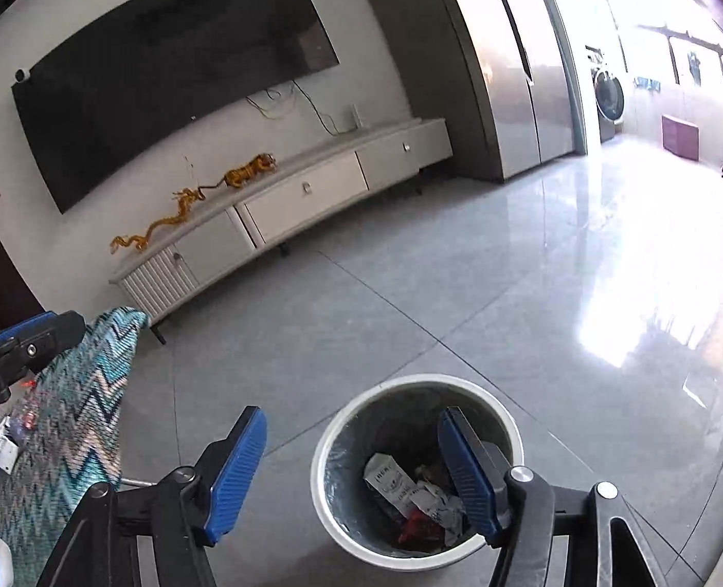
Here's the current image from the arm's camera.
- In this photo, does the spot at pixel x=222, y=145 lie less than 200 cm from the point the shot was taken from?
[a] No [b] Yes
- b
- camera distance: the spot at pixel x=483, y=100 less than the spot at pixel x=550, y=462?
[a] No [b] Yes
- a
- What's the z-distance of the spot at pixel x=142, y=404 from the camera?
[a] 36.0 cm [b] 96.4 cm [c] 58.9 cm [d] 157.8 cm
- b
